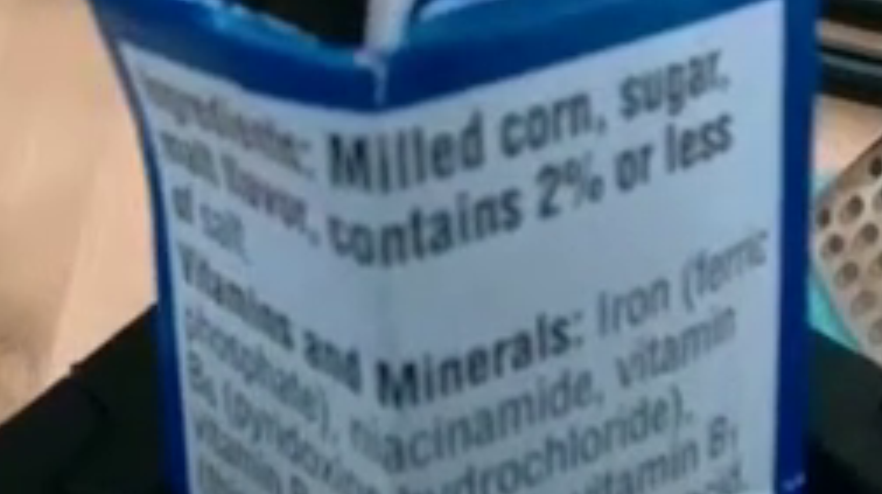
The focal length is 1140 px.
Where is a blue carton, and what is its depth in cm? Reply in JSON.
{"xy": [481, 208], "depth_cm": 5.0}
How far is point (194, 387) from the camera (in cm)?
6.0
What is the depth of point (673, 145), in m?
0.053
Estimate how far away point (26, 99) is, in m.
0.444
